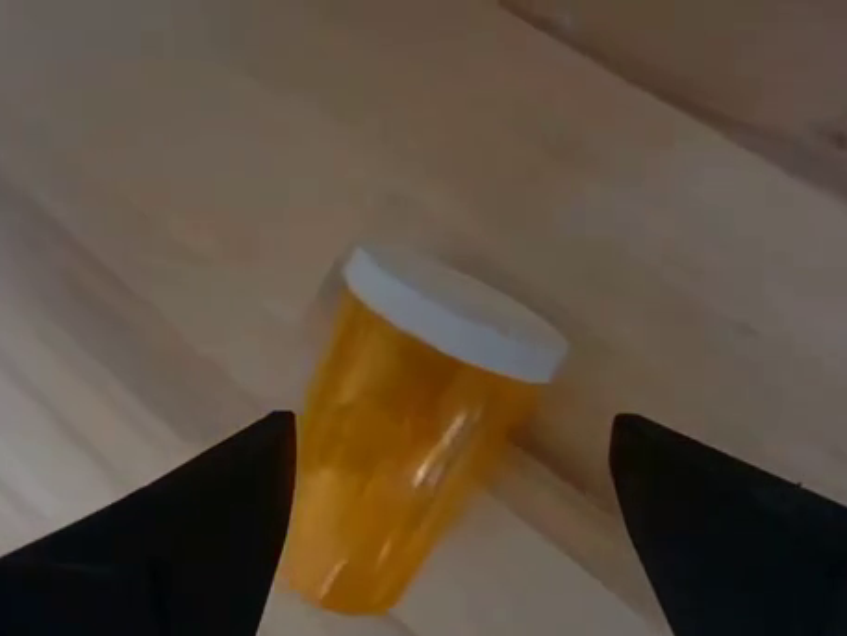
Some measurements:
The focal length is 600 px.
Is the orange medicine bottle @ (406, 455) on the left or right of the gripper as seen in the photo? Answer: left
